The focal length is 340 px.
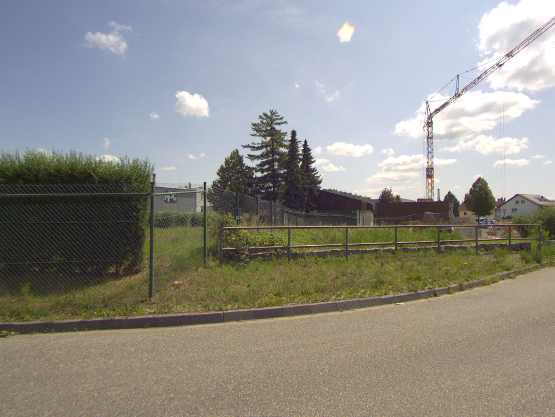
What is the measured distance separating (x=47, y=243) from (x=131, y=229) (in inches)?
73.2

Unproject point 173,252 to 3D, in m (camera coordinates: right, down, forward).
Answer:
(-2.84, 1.14, 9.25)

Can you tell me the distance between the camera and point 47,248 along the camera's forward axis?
7530 mm

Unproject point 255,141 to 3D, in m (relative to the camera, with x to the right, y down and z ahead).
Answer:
(-3.58, -10.48, 55.69)

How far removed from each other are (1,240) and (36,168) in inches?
68.6

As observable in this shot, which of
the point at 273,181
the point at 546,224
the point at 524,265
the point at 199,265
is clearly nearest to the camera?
the point at 199,265

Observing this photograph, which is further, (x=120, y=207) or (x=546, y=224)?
(x=546, y=224)

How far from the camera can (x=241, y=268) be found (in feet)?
26.5

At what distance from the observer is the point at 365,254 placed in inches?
413

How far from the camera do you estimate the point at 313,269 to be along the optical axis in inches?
335

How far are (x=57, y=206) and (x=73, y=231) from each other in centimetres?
64

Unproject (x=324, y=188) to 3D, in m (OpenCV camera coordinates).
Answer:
(7.20, -2.99, 52.86)

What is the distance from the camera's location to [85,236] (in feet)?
24.7

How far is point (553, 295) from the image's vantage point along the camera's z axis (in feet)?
22.6

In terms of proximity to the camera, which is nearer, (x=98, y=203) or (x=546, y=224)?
(x=98, y=203)

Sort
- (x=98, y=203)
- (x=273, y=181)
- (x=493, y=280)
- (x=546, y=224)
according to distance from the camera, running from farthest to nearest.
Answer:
(x=273, y=181)
(x=546, y=224)
(x=493, y=280)
(x=98, y=203)

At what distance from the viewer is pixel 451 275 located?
831 centimetres

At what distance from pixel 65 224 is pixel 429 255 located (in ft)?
32.9

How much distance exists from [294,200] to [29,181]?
4297 centimetres

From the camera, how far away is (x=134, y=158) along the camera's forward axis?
760 cm

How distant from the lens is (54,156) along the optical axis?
7305 millimetres

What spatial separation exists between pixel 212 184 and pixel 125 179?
46695 millimetres

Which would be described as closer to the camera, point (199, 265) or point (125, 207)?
point (125, 207)
